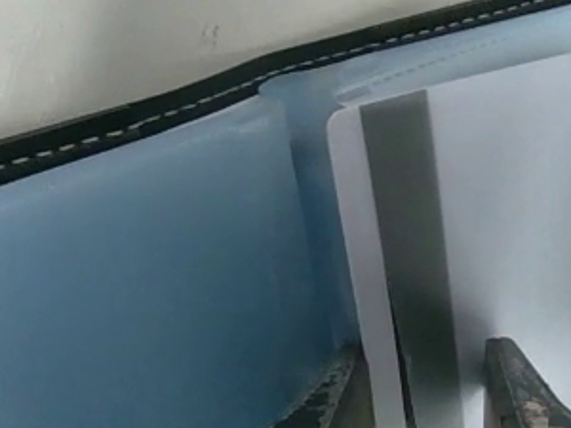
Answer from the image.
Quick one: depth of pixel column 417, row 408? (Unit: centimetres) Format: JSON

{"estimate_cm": 14.0}

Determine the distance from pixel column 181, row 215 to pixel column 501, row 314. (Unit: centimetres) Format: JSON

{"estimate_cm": 6.0}

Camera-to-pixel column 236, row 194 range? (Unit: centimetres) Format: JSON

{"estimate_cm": 12.9}

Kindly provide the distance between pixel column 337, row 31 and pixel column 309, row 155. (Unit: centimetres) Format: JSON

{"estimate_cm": 2.4}

